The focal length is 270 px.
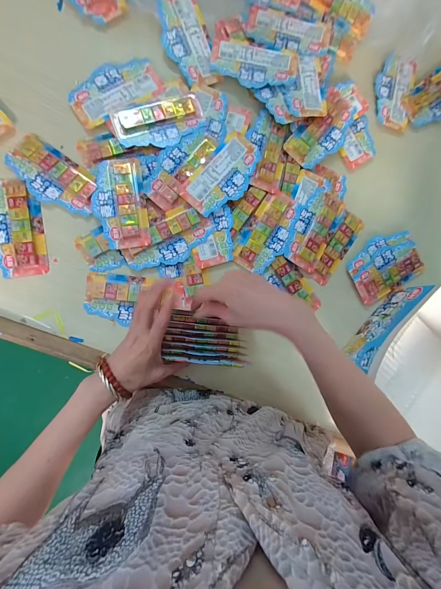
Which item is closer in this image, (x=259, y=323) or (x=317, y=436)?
(x=259, y=323)

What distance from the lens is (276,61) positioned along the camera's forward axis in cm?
46.2

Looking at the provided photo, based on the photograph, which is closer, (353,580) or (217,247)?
(353,580)

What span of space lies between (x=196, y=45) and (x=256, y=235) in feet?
1.07

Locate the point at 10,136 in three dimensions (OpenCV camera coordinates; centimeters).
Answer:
(-31.2, -23.4, 40.6)

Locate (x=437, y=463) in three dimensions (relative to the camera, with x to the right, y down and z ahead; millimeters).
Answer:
(218, 169, 275)

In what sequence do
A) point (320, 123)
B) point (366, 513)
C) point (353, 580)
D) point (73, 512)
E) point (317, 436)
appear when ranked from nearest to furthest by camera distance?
point (353, 580) → point (73, 512) → point (366, 513) → point (317, 436) → point (320, 123)

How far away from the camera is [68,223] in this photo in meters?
0.42

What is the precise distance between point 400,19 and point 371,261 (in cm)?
44.2

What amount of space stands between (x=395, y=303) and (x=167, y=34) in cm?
58.3

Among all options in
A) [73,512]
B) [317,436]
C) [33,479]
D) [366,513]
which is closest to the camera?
[73,512]

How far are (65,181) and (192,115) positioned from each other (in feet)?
0.75

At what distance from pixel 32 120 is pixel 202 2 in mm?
346

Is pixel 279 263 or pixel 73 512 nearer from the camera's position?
pixel 73 512

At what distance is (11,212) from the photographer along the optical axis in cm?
39.7

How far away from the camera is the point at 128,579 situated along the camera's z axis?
14.8 centimetres

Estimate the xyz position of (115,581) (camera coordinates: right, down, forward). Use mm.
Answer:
(-57, 157, 149)

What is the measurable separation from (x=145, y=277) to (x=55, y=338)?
0.520 ft

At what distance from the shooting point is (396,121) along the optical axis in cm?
51.3

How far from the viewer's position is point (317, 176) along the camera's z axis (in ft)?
1.59

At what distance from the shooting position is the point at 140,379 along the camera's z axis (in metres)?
0.36

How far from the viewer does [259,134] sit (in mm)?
472

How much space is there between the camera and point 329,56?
50.6 centimetres
